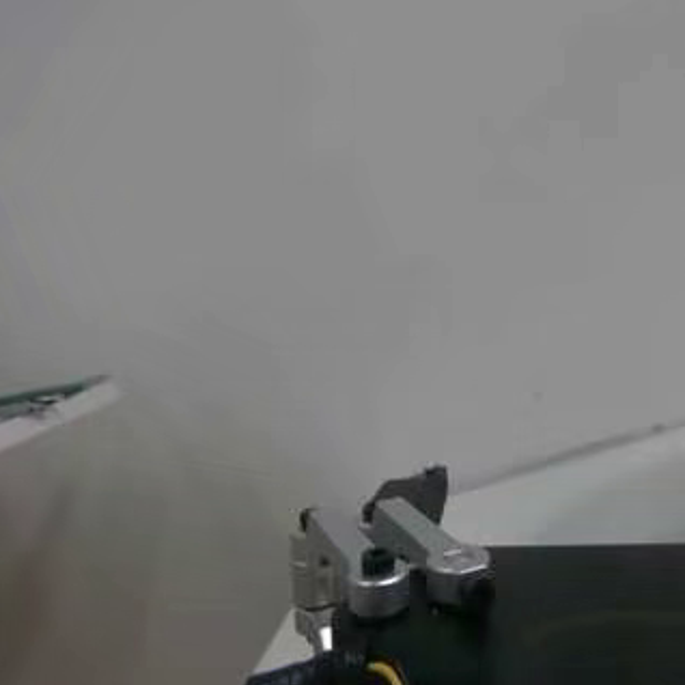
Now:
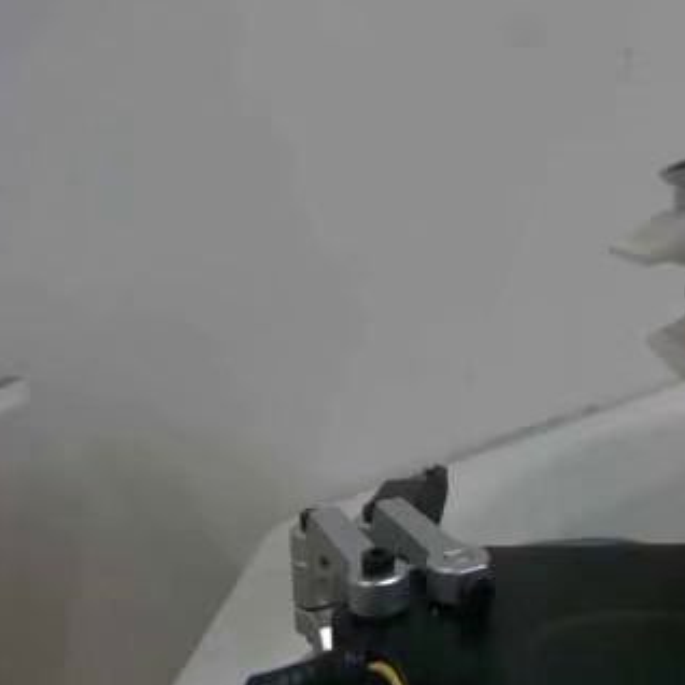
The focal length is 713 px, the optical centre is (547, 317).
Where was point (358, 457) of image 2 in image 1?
[425, 468]
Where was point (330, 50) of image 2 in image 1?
[410, 66]
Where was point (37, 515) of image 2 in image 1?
[122, 511]
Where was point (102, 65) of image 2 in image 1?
[195, 81]
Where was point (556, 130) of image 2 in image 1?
[632, 145]
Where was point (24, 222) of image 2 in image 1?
[119, 231]
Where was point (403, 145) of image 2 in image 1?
[479, 159]
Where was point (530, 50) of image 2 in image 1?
[608, 65]
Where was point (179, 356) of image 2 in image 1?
[257, 362]
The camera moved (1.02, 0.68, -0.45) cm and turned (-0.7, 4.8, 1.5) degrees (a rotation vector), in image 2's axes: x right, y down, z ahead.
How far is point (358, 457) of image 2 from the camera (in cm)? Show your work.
Same point in image 1: (425, 468)
Lens distortion: small
With the camera's turn undone = (425, 468) rotated by (0.7, -4.8, -1.5) degrees = (367, 466)
Disparity in x = 367 - 358 = 9 px, too small to triangulate
Depth by eye ≈ 69.9 cm
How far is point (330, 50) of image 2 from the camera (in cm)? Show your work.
Same point in image 1: (410, 66)
Lens distortion: small
With the camera's turn undone = (410, 66) rotated by (0.7, -4.8, -1.5) degrees = (339, 55)
Disparity in x = 339 - 330 = 9 px, too small to triangulate
Depth by eye ≈ 63.4 cm
